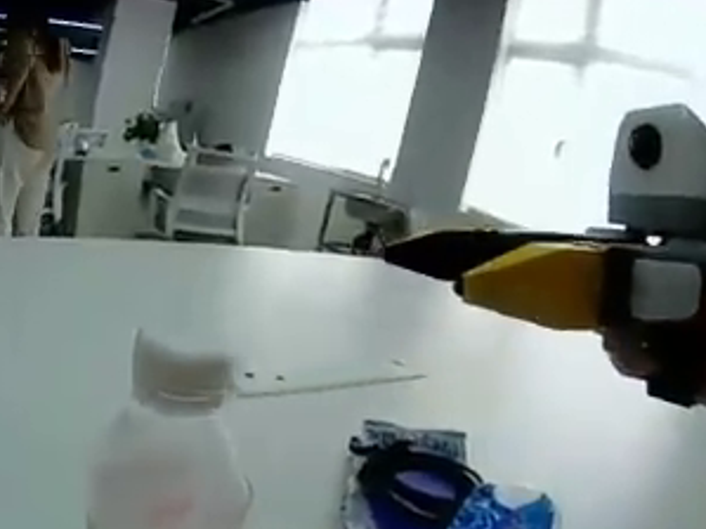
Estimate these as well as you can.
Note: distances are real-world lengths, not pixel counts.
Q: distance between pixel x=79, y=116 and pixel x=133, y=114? Approximately 0.76 m.
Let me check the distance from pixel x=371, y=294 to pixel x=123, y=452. Approximately 0.87 m.
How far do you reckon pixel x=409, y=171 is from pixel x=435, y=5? Approximately 1.29 m.
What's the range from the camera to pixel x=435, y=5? Approximately 3.27 m.
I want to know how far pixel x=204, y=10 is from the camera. Approximately 5.35 m.
